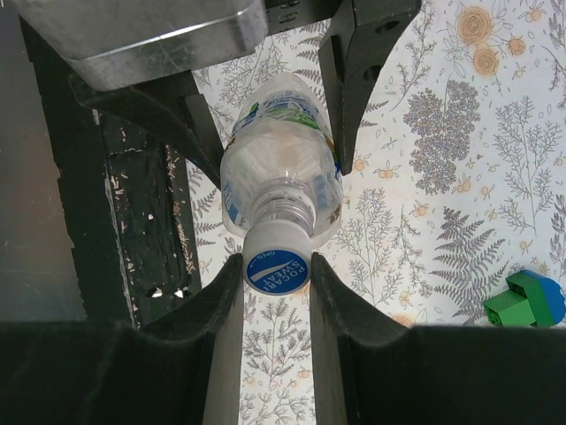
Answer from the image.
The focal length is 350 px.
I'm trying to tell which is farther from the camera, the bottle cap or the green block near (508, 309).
Of the bottle cap and the green block near (508, 309), the camera is farther from the green block.
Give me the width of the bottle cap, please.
The breadth of the bottle cap is about 1.0 inches.
